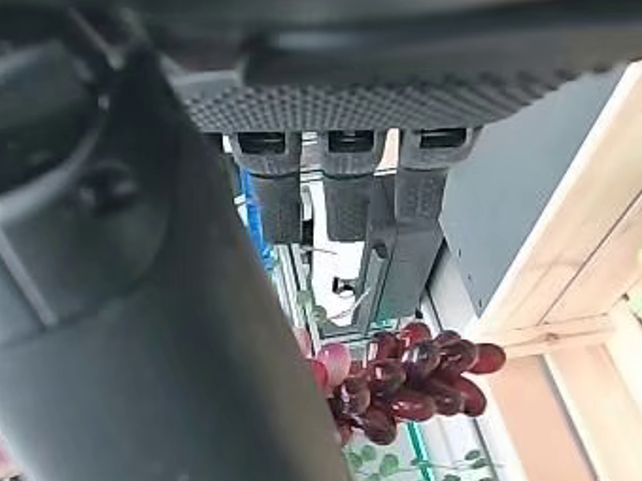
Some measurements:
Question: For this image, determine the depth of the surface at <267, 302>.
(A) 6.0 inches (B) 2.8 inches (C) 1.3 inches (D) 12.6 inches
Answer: (B)

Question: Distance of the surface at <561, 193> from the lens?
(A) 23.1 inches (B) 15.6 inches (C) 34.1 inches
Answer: (B)

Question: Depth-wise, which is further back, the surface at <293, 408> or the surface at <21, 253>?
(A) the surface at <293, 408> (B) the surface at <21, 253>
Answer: (A)

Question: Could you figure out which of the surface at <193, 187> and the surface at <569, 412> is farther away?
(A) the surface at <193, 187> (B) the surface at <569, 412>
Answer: (B)

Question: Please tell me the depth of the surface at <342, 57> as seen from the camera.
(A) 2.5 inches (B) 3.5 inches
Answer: (A)

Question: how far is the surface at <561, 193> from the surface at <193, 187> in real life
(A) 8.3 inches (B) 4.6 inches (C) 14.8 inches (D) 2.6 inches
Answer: (C)

